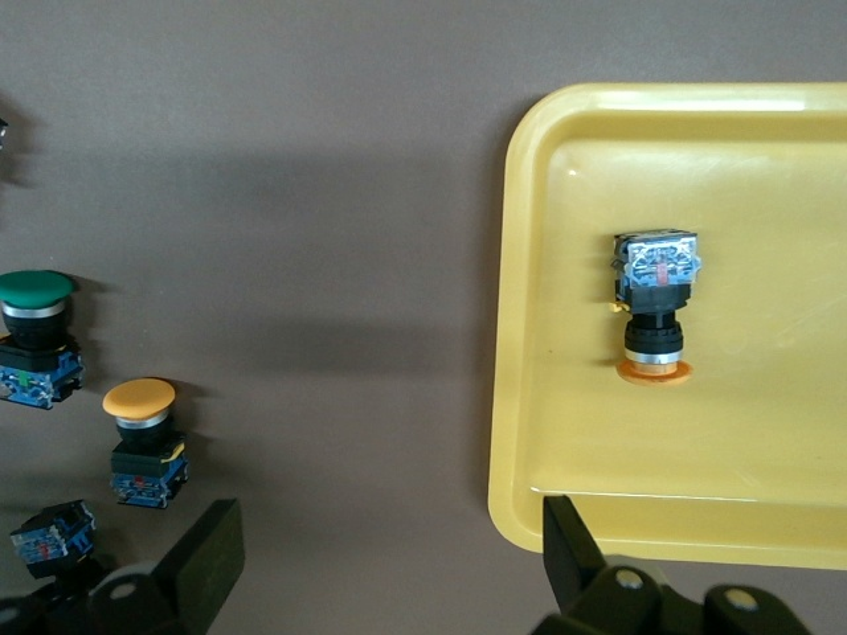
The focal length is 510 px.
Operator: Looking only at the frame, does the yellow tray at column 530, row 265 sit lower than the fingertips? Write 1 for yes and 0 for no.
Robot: 0.
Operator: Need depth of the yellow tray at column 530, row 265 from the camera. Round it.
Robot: 10 inches.
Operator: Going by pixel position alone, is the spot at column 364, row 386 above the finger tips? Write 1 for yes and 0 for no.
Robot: 1.
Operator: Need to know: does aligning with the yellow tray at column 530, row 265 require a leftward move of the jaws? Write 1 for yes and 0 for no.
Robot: 0
